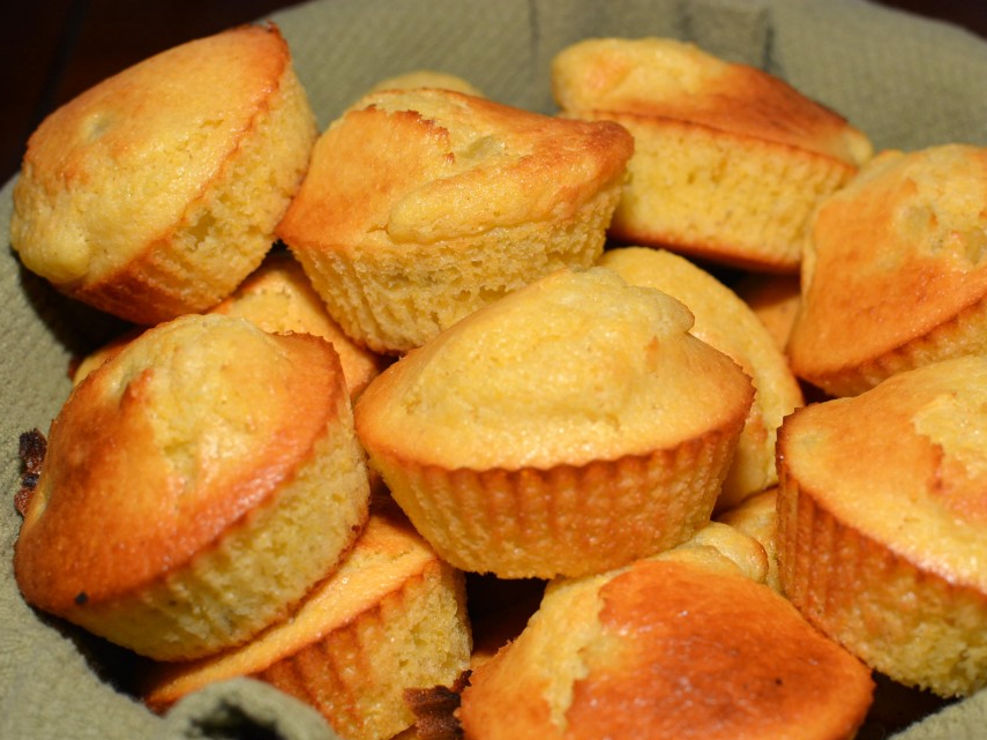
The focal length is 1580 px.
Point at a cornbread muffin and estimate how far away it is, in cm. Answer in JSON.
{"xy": [556, 427], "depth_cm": 28.2}
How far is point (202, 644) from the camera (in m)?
0.288
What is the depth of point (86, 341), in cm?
35.9
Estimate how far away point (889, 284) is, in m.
0.332
